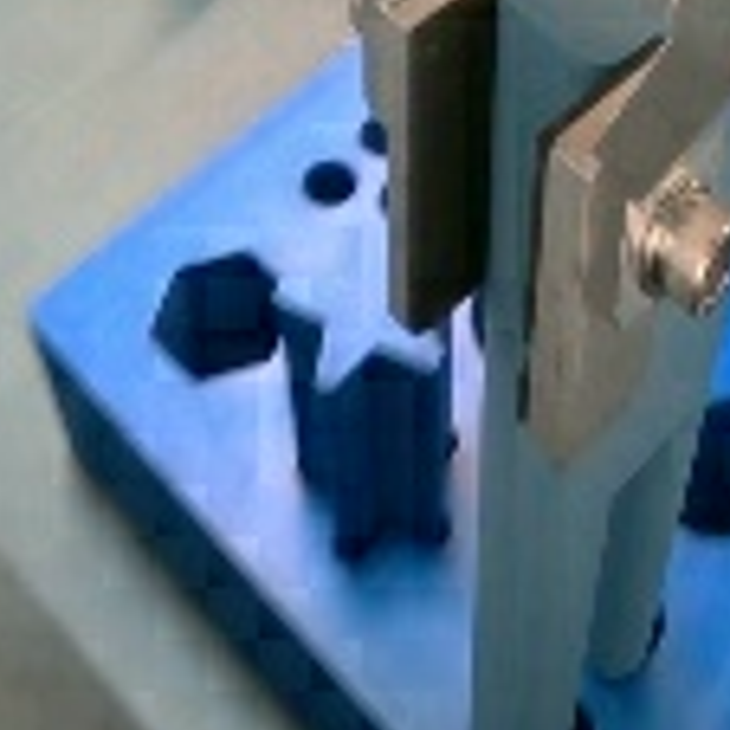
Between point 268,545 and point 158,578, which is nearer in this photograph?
point 268,545

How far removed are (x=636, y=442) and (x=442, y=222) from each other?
0.183 feet

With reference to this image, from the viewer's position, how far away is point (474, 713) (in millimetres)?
224

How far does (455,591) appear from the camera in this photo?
0.854 feet

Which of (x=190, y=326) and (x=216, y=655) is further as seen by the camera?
(x=190, y=326)

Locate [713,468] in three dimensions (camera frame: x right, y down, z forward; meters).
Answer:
(0.108, 0.024, 0.305)

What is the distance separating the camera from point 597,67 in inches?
4.92

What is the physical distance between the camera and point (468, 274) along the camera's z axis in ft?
0.516

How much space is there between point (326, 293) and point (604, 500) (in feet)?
0.293

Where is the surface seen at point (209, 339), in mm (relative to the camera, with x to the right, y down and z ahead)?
(-51, -6, 346)

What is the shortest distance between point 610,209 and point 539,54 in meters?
0.025

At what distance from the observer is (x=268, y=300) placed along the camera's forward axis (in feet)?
1.112

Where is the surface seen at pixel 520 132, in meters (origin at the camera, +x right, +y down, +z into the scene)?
(0.021, -0.023, 0.139)

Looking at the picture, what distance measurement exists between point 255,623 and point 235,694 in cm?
3.1

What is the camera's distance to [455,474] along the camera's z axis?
0.916ft

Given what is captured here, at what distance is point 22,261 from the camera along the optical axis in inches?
16.13

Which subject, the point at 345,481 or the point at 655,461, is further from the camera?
the point at 345,481

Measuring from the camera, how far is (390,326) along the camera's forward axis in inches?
9.47

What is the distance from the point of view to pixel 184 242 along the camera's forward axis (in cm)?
33.5

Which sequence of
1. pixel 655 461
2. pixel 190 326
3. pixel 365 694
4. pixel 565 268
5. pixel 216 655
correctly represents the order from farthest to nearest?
1. pixel 190 326
2. pixel 216 655
3. pixel 365 694
4. pixel 655 461
5. pixel 565 268

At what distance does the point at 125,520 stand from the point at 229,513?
7.7cm

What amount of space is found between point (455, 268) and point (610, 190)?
46 mm

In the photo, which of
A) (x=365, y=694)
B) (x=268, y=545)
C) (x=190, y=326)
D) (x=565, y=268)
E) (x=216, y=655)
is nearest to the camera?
(x=565, y=268)
